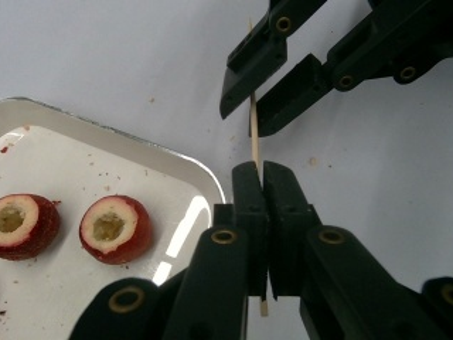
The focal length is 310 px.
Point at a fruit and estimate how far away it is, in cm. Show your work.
Location: (19, 228)
Edges: (19, 194), (19, 259)
Span in the image = 259 - 194 = 65 px
Physical span ≈ 2.9 cm
Depth = focal length * physical span / span in the image = 310 * 2.9 / 65 = 13.8 cm
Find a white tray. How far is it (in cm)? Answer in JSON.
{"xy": [21, 148], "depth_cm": 17.1}
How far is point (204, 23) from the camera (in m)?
0.20
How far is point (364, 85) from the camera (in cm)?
18.1
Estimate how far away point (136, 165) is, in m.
0.17
